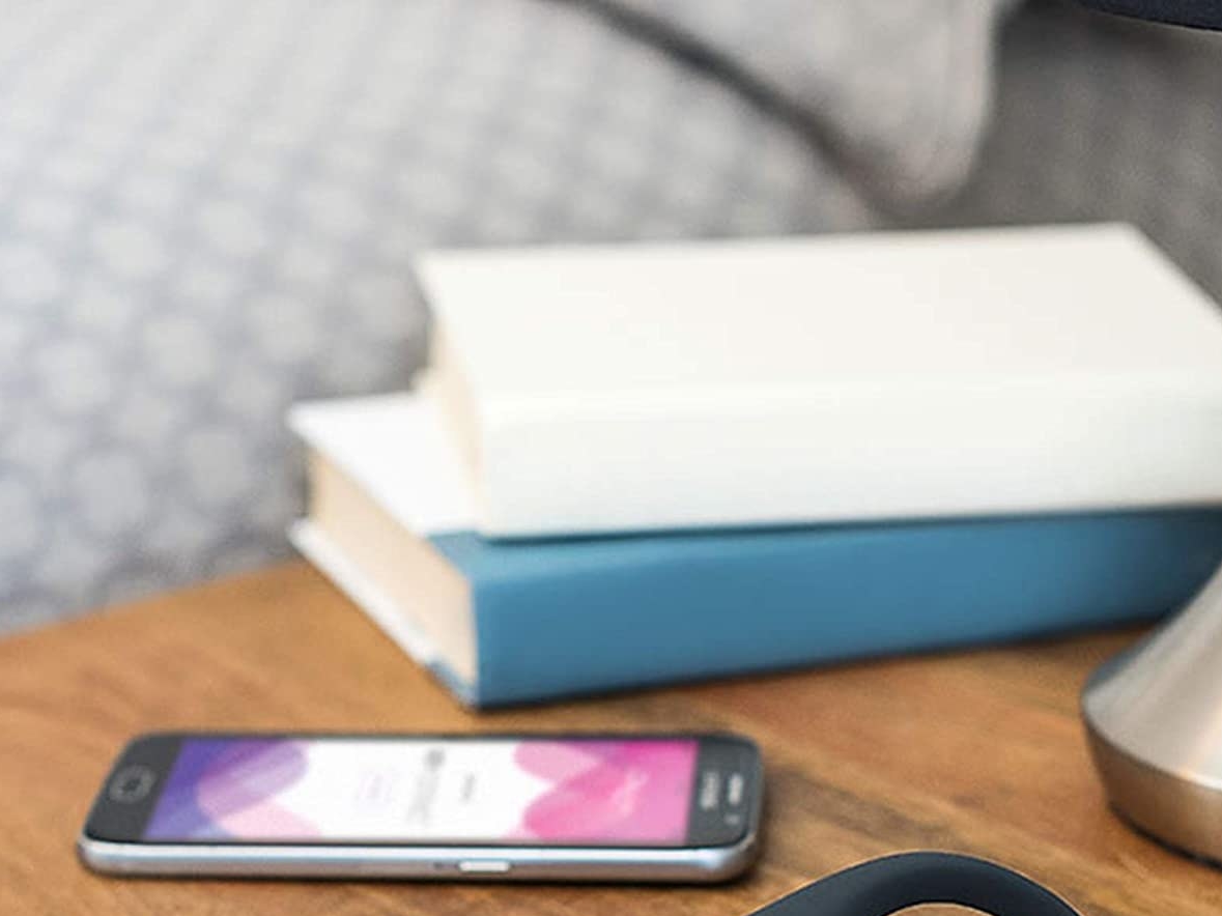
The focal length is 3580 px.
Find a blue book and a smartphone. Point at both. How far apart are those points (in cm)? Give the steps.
Blue book: pixel (745, 591), depth: about 80.5 cm
Smartphone: pixel (428, 808), depth: about 72.6 cm
Offset in the image plane: about 8.2 cm
Depth offset = 80.5 - 72.6 = 7.9 cm
Total distance = sqrt(offset in the image plane^2 + depth offset^2) = sqrt(8.2^2 + 7.9^2) = 11.4 cm
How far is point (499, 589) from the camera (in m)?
0.785
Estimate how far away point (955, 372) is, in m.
0.804
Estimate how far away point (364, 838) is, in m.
0.712
